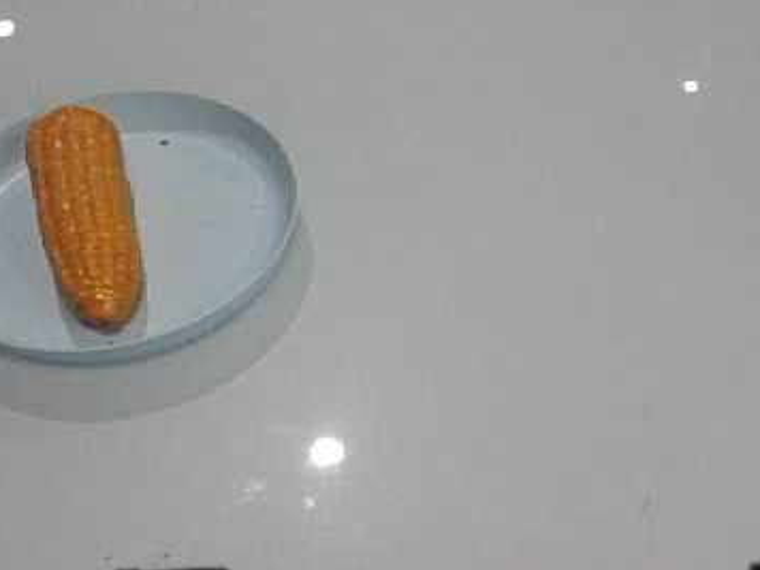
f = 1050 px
Estimate the corn located at (x=80, y=184)'s real width, not how big it looks in the image.
=> about 4.0 cm
